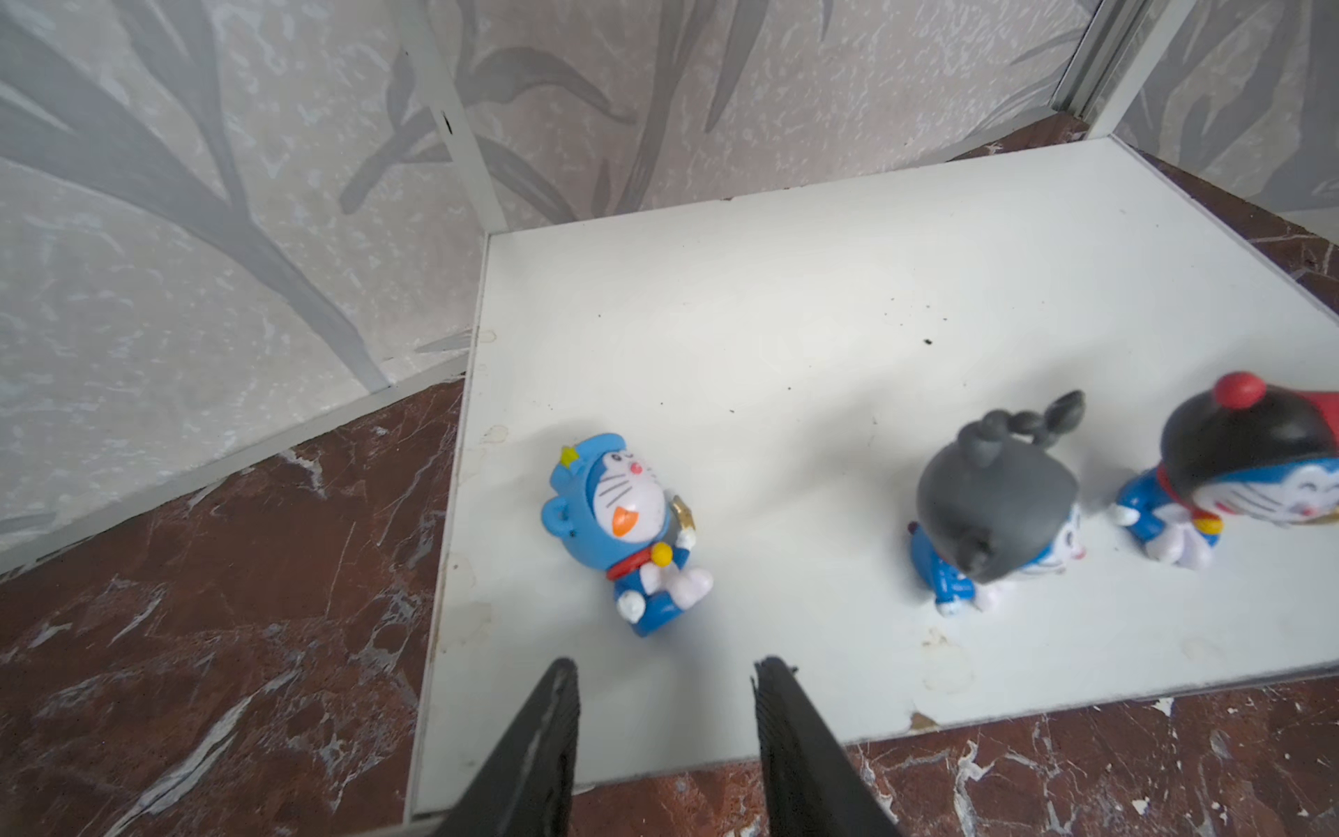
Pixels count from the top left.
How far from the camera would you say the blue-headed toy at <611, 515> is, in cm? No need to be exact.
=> 11 centimetres.
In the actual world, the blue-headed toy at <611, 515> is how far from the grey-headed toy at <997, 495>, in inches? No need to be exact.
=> 3 inches.
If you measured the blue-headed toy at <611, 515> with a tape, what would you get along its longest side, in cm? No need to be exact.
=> 5 centimetres.
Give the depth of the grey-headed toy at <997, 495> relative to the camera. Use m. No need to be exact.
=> 0.09 metres.
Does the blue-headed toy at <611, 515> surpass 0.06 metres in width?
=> Nope.
